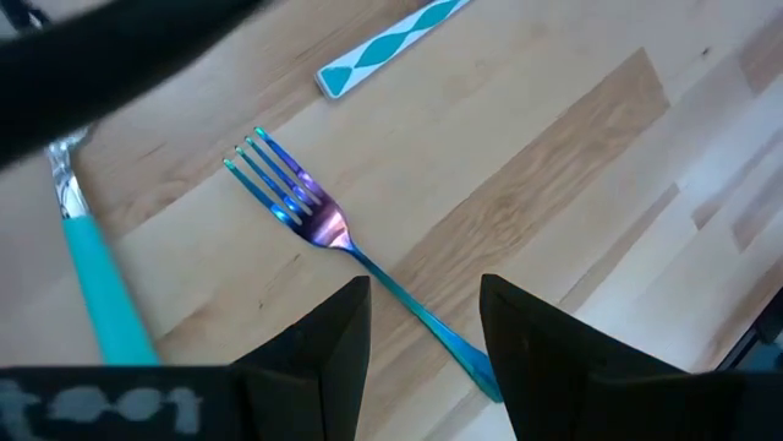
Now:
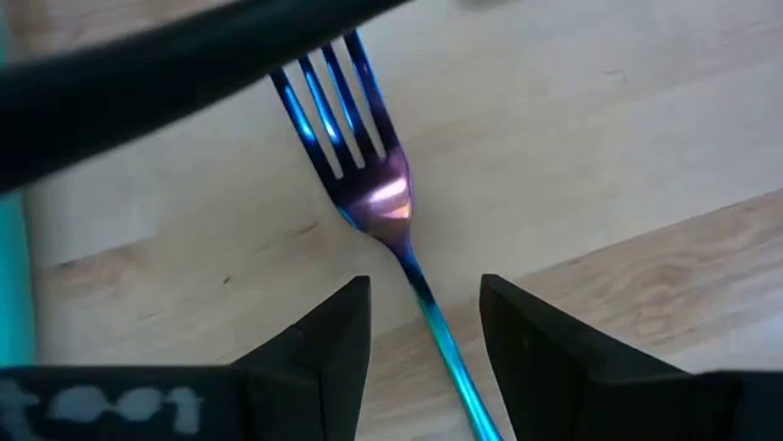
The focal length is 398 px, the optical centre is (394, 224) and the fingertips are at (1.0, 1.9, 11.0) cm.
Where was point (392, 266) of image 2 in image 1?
[349, 259]
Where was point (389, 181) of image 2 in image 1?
[330, 214]
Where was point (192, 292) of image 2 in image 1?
[244, 320]
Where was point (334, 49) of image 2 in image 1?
[262, 149]
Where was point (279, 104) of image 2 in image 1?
[244, 190]
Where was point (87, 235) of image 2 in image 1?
[174, 312]
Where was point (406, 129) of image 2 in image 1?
[326, 182]
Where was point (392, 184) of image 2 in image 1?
[332, 215]
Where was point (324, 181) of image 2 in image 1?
[293, 229]
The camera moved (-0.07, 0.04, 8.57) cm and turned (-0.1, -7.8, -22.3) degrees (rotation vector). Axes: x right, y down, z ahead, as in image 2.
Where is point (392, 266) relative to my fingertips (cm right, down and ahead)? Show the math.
Same point in image 1: (349, 259)
Lens distortion: small
Corrected for the turn = (349, 259) rotated by (0.1, 7.8, 22.3) degrees = (392, 249)
Disparity in y = 249 - 266 = -17 px
Pixels from centre = 249 - 224 = 25 px
Depth = (focal length * move down - pixels from centre * move ahead) / disparity = (398 * 0.04 - 25 * 8.57) / (-17) = (15.92 - 214.25) / (-17) = -198.33 / (-17) = 11.7 cm
Right of the camera = (x - centre x) * depth / focal length = (392 - 394) * 11.7 / 398 = -0.1 cm
Down from the camera = (y - centre y) * depth / focal length = (266 - 224) * 11.7 / 398 = 1.2 cm
Offset = (right, down, depth) - fingertips = (-0.1, 1.2, 11.7) - (1.0, 1.9, 11.0) = (-1.1, -0.7, 0.7) cm
Would closing now pinch that exact spot? maybe
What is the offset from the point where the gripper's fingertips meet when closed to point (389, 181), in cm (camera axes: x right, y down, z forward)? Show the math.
Same point in image 1: (330, 214)
Lens distortion: small
Corrected for the turn = (330, 214) rotated by (0.1, 7.8, 22.3) degrees = (392, 201)
Disparity in y = 201 - 181 = 20 px
Pixels from centre = 201 - 224 = -23 px
Depth = (focal length * move down - pixels from centre * move ahead) / disparity = (398 * 0.04 - (-23) * 8.57) / 20 = (15.92 - (-197.11)) / 20 = 213.03 / 20 = 10.7 cm
Right of the camera = (x - centre x) * depth / focal length = (389 - 394) * 10.7 / 398 = -0.1 cm
Down from the camera = (y - centre y) * depth / focal length = (181 - 224) * 10.7 / 398 = -1.2 cm
Offset = (right, down, depth) - fingertips = (-0.1, -1.2, 10.7) - (1.0, 1.9, 11.0) = (-1.1, -3.1, -0.3) cm
Would closing now pinch that exact spot? no
